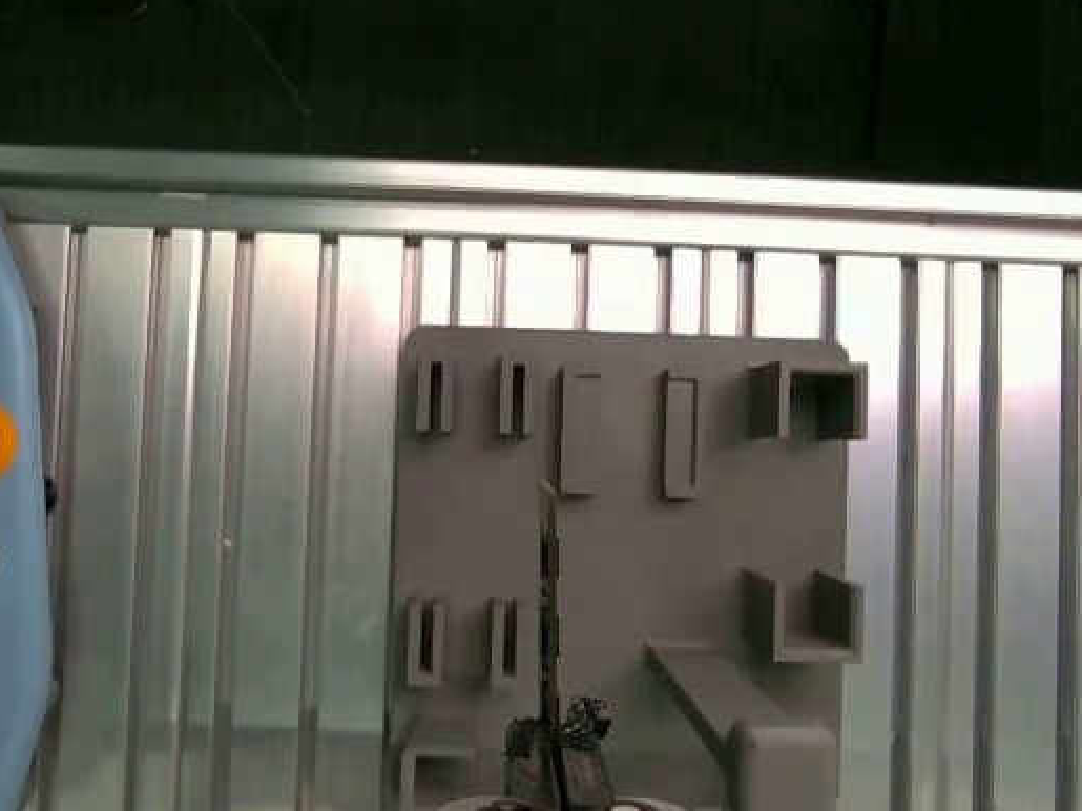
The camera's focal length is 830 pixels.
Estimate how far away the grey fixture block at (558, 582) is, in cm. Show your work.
True size ≈ 20.3 cm
Edge pixels: (394, 577), (860, 593)
Size in the image = sqrt((860 - 394)^2 + (593 - 577)^2) = 466 px
Distance = focal length * true size / size in the image = 830 * 20.3 / 466 = 36.2 cm
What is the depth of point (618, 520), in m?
0.382
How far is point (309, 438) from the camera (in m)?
0.387
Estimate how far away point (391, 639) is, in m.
0.383
